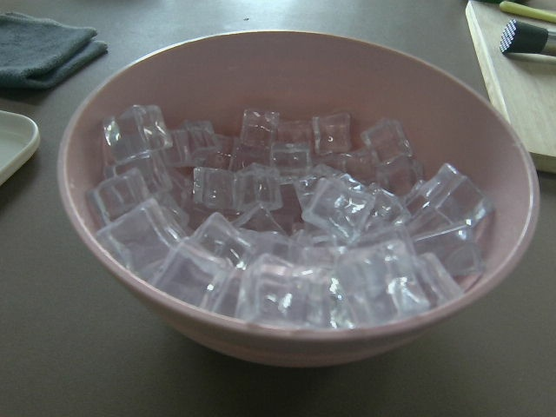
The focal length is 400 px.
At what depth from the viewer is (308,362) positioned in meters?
0.148

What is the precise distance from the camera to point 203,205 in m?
0.223

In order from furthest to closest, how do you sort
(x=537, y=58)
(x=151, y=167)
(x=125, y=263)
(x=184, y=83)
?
1. (x=537, y=58)
2. (x=184, y=83)
3. (x=151, y=167)
4. (x=125, y=263)

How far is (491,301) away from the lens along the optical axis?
23.7 cm

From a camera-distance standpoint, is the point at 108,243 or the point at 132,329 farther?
the point at 132,329

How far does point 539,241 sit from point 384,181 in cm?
12.4

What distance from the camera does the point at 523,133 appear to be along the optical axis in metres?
0.327

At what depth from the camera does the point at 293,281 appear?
5.76 inches

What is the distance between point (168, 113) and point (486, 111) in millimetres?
166

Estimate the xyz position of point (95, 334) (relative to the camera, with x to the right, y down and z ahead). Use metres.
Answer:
(-0.095, 0.064, 0.210)

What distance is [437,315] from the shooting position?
119mm

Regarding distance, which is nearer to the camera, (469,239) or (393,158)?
(469,239)

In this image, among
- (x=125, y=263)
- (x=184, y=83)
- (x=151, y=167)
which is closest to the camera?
(x=125, y=263)

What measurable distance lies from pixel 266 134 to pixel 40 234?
155 millimetres

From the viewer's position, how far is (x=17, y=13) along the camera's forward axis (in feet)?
1.433

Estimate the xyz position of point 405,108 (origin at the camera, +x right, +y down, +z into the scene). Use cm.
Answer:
(7.5, -6.1, 23.8)

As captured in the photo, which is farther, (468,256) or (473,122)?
(473,122)

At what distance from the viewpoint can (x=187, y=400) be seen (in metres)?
0.190

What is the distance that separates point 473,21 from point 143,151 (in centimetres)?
47.1

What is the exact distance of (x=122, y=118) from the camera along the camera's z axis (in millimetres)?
196

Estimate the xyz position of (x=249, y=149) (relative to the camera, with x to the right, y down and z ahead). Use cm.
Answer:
(-1.8, -3.8, 25.1)

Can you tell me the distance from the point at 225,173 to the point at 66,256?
109 millimetres

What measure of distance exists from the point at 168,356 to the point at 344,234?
0.353ft
